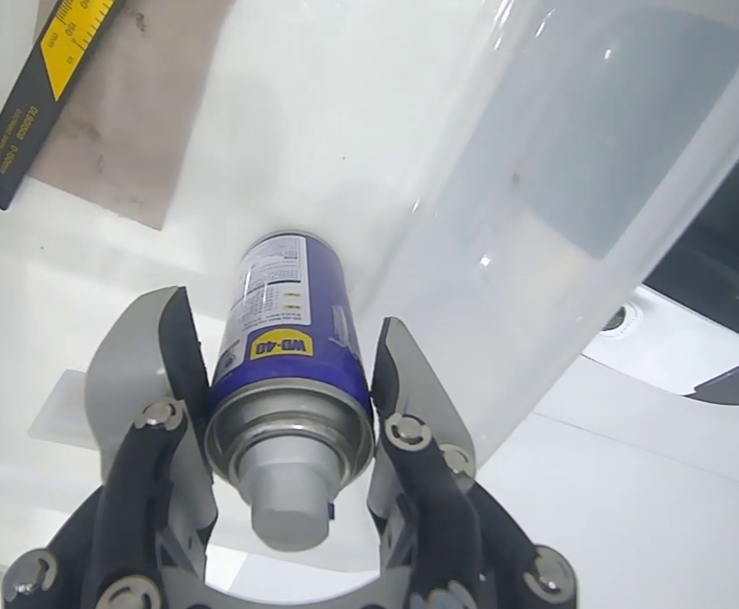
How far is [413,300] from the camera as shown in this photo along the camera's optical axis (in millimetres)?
195

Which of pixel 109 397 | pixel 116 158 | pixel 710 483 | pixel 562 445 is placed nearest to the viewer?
pixel 109 397

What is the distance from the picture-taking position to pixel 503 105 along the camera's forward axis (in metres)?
0.161

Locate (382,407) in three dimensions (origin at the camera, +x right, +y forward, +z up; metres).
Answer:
(0.003, 0.113, -0.027)

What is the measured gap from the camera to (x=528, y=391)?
0.335ft

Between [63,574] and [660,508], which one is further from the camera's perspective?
[660,508]

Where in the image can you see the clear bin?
(348, 59)

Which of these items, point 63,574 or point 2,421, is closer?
point 63,574

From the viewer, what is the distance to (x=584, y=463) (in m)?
1.337

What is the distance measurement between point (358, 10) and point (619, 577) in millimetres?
2150

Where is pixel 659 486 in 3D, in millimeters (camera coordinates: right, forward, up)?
(900, 1428, -567)

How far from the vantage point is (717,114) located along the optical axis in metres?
0.076

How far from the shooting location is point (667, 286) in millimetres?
681

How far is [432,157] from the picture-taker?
166 millimetres

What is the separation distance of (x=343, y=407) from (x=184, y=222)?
0.352ft

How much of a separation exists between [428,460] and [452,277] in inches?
4.51

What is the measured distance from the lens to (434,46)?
5.84 inches

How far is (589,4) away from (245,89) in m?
0.115
